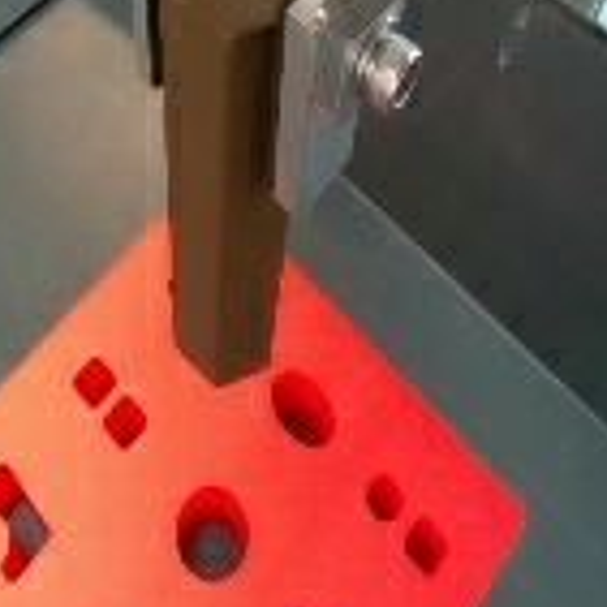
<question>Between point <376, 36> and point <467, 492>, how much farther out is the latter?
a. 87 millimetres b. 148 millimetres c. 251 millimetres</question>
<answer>c</answer>
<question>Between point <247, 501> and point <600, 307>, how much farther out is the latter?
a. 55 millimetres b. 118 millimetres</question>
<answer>a</answer>
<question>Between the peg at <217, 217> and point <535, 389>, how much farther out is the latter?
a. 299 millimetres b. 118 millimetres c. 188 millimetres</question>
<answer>a</answer>
